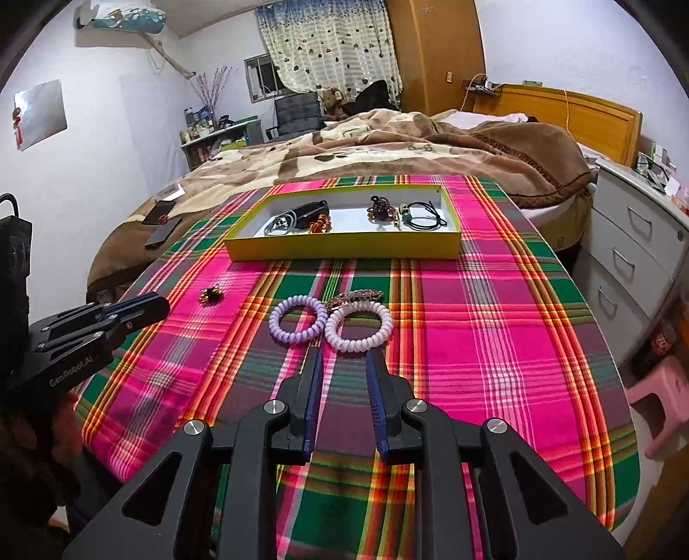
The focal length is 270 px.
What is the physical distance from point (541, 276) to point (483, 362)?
13.8 centimetres

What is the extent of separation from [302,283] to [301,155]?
0.922 meters

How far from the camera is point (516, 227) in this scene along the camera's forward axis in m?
0.304

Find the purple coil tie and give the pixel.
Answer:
(297,319)

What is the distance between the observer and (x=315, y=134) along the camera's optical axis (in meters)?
1.271

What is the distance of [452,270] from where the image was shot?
0.834 feet

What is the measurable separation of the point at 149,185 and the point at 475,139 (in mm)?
2225

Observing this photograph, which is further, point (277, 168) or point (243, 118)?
point (243, 118)

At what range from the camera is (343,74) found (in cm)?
202.3

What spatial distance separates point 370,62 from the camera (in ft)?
6.342

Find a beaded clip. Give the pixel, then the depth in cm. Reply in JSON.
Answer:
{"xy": [355, 296], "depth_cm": 23.0}

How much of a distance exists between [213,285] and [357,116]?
4.931 ft

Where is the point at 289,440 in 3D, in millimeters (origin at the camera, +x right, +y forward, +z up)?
(-16, 68, -45)

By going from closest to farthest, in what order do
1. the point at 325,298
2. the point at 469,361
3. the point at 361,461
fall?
the point at 361,461 → the point at 469,361 → the point at 325,298

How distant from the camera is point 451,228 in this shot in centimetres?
29.9

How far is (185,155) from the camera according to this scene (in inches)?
80.66

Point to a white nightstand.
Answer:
(637,241)

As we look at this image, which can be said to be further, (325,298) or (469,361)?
(325,298)

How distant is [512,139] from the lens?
2.345 ft

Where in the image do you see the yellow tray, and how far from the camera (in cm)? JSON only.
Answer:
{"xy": [345, 248], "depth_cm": 28.3}

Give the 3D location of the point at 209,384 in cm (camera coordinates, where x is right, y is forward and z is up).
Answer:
(-10.7, 18.6, -7.7)

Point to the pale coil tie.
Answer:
(358, 328)
